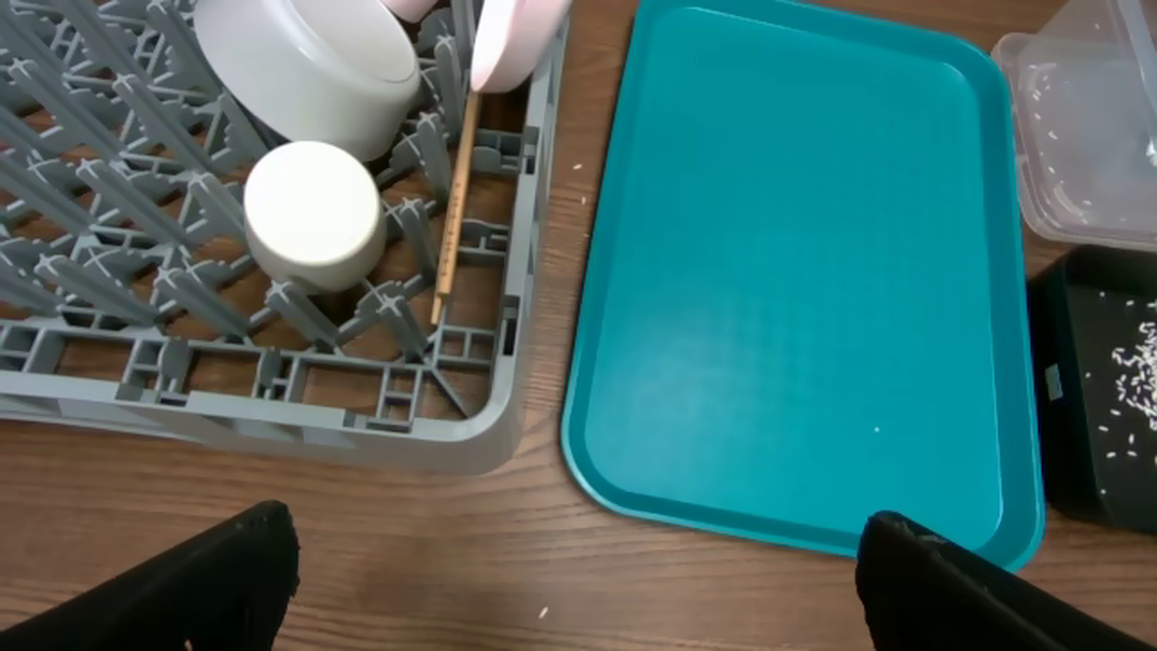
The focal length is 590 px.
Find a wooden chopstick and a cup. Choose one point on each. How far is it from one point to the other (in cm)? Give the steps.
Wooden chopstick: pixel (447, 263), depth ~ 34.2 cm
Cup: pixel (311, 60), depth ~ 28.0 cm
Gap in the image plane ~ 10.4 cm
Depth gap = 34.2 - 28.0 = 6.2 cm
Total distance = sqrt(gap in the image plane**2 + depth gap**2) = sqrt(10.4**2 + 6.2**2) = 12.1 cm
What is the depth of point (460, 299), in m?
0.373
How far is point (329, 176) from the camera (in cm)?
26.0
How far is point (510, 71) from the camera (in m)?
0.304
